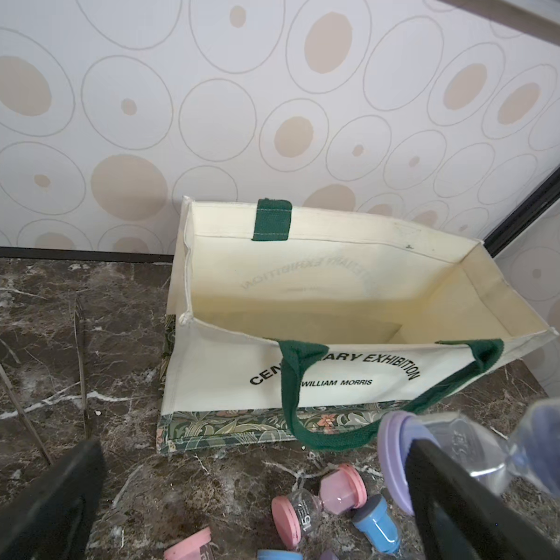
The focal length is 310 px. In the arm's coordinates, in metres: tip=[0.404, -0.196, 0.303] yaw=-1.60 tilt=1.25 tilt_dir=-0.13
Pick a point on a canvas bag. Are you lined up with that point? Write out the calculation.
Canvas bag: pixel (374, 300)
Going straight down, the gripper lands at: (171, 554)
Offset right in the image ~ 0.203 m
Offset up in the image ~ 0.227 m
Image right, in the arm's axes = (cos(yaw), sin(yaw)) = (cos(-1.60), sin(-1.60)) = (-0.029, -1.000)
Image up, in the arm's axes = (-sin(yaw), cos(yaw)) = (1.000, -0.029)
Move = offset right * image right + offset up * image up = 0.203 * (-0.029, -1.000) + 0.227 * (1.000, -0.029) = (0.221, -0.210) m
Goal = tip + move = (0.404, -0.196) + (0.221, -0.210) = (0.625, -0.406) m
Length of the move = sqrt(0.221**2 + (-0.210)**2) = 0.305 m
Lined up (within 0.02 m)? 0.305 >= 0.02, so no
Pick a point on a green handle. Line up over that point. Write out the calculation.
Green handle: pixel (302, 354)
Going straight down, the gripper lands at: (171, 554)
Offset right in the image ~ 0.053 m
Offset up in the image ~ 0.080 m
Image right, in the arm's axes = (cos(yaw), sin(yaw)) = (cos(-1.60), sin(-1.60)) = (-0.029, -1.000)
Image up, in the arm's axes = (-sin(yaw), cos(yaw)) = (1.000, -0.029)
Move = offset right * image right + offset up * image up = 0.053 * (-0.029, -1.000) + 0.080 * (1.000, -0.029) = (0.078, -0.055) m
Goal = tip + move = (0.404, -0.196) + (0.078, -0.055) = (0.482, -0.251) m
Length of the move = sqrt(0.078**2 + (-0.055)**2) = 0.095 m
Already lined up (within 0.02 m)? 0.095 >= 0.02, so no
